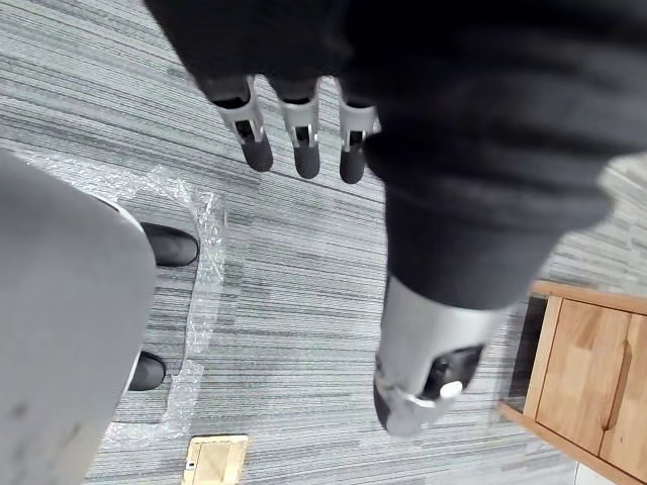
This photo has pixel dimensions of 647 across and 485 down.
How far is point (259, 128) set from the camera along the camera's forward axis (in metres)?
0.130

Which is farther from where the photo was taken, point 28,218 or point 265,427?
point 265,427

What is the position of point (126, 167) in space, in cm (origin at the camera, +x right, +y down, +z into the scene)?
(-32.3, -13.3, 48.5)

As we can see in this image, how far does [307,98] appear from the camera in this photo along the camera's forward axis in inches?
4.38

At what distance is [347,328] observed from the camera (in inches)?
26.25

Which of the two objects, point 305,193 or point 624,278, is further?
point 624,278

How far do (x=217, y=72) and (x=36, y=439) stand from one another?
0.165 m

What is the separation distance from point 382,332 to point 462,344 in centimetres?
2.0

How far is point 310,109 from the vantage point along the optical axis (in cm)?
12.1

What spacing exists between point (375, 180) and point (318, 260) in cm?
21.7

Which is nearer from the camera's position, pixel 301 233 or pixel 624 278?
pixel 301 233

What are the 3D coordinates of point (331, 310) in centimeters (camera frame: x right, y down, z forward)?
(-0.1, 12.6, 64.6)

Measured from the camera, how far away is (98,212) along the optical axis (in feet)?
0.557

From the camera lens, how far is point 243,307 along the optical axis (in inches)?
22.41

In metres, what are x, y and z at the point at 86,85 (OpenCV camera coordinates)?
(-0.369, -0.250, 0.460)

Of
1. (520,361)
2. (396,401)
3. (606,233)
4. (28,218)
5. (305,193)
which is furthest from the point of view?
(606,233)

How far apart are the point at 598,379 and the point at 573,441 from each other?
165 mm

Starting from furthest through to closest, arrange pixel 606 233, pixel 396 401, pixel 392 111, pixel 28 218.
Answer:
pixel 606 233, pixel 28 218, pixel 396 401, pixel 392 111

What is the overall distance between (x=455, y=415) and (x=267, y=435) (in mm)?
515

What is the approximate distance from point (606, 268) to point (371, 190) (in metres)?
1.084

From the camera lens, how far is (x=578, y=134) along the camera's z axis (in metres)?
0.035

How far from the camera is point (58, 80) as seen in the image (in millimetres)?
447

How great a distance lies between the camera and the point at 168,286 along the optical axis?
0.520 meters
